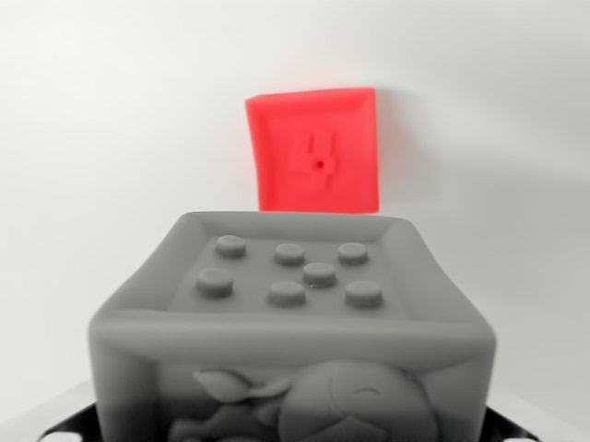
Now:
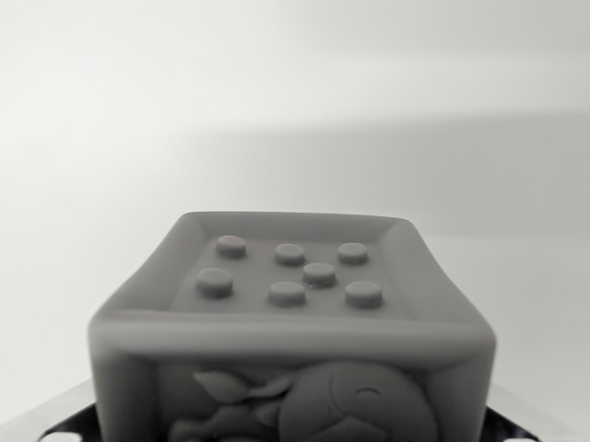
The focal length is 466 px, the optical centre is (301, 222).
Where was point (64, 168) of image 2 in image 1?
[65, 276]
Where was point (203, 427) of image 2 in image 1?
on the gripper
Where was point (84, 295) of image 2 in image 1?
[43, 371]
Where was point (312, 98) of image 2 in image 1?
hidden
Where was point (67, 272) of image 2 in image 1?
[36, 350]
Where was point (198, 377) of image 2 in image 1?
moved
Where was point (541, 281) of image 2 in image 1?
out of view
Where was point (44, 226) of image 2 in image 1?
[31, 311]
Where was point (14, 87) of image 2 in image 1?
[48, 206]
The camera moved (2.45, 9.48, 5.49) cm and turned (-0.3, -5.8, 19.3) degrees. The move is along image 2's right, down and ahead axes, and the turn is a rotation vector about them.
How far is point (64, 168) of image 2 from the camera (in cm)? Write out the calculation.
Match in image 1: (65, 276)
Lens distortion: small
Corrected for the turn = (65, 276) rotated by (0.3, 5.8, -19.3) degrees = (150, 336)
Shift in y = 336 - 168 = 168 px
Pixels from centre = 336 - 222 = 114 px
Depth = (focal length * move down - pixels from centre * move ahead) / shift = (466 * 9.48 - 114 * 5.49) / 168 = (4417.68 - 625.86) / 168 = 3791.82 / 168 = 22.6 cm
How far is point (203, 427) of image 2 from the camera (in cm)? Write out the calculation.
Match in image 1: it moves with the camera, so can't triangulate
Depth by eye ~ 7.2 cm
